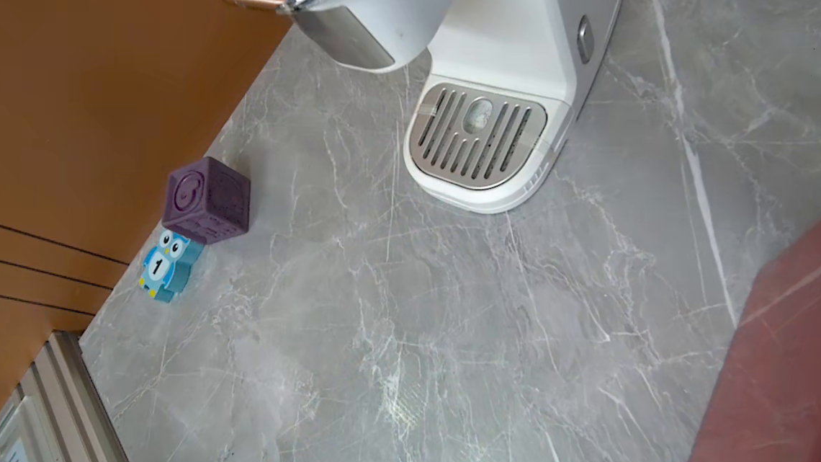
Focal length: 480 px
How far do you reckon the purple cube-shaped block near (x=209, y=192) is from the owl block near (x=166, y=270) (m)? Around 0.104 metres.
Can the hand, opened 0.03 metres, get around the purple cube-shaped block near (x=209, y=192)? No.
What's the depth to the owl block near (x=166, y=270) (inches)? Roughly 19.2 inches from the viewpoint.
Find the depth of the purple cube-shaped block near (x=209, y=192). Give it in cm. The camera is 43.9 centimetres from the purple cube-shaped block near (x=209, y=192).
